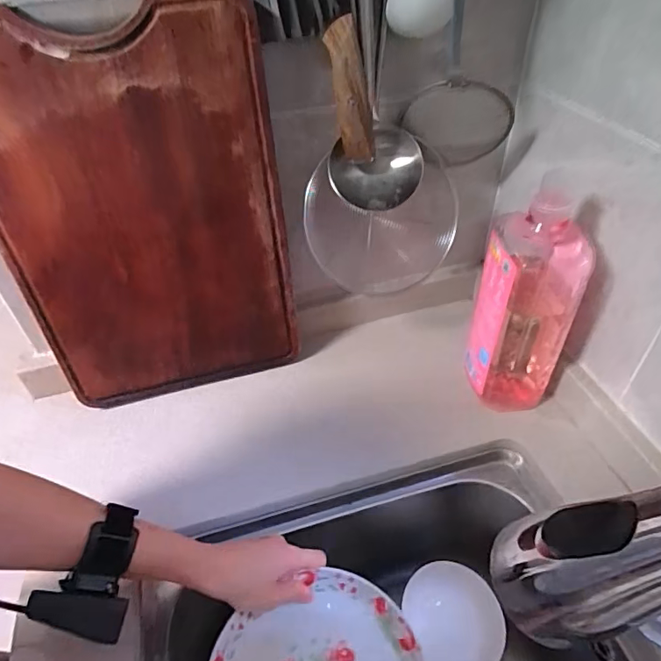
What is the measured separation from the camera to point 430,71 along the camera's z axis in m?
0.47

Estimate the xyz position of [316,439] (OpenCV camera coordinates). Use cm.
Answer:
(-1.5, 12.3, 55.2)

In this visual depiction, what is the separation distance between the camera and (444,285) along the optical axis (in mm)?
696

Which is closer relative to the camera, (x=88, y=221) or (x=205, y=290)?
(x=88, y=221)

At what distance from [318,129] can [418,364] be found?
0.975ft

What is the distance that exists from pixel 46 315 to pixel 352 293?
0.36 m

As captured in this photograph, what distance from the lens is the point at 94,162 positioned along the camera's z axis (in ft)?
1.41

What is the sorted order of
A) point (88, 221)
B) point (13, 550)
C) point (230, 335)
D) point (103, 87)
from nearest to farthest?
point (13, 550), point (103, 87), point (88, 221), point (230, 335)

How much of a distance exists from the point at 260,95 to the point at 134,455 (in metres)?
0.40

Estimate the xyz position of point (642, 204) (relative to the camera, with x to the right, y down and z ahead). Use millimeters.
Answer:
(276, -111, 433)

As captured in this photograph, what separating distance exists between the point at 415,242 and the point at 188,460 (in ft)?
1.23

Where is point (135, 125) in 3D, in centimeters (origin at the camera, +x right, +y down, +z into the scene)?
(-16.9, -17.7, 42.3)

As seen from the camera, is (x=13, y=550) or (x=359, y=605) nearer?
(x=13, y=550)

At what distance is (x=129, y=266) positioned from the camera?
0.49m

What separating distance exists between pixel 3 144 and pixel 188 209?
0.16m

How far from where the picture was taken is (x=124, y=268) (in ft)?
1.61

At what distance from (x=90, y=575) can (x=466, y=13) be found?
587mm

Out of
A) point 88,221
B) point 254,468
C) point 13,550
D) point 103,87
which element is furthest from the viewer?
point 254,468

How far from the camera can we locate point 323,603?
1.539 ft

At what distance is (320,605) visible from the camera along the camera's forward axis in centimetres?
46.8

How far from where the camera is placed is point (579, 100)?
46.8 cm

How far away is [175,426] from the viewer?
569mm

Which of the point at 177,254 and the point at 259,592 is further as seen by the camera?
the point at 177,254
